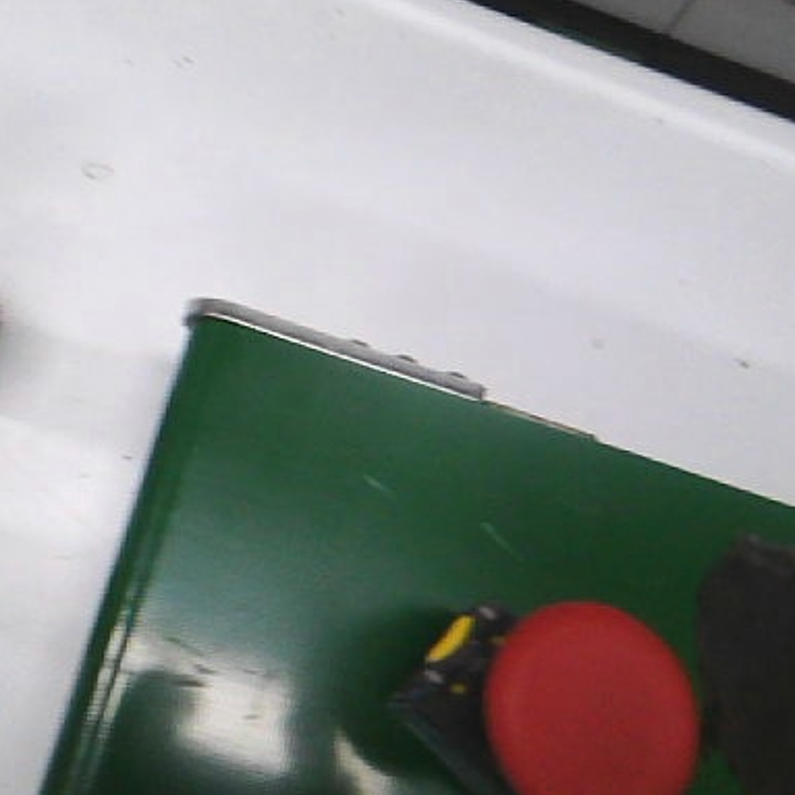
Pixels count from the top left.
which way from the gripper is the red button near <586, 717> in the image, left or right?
right
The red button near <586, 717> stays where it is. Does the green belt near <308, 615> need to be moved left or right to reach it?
right
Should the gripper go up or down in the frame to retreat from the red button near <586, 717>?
up
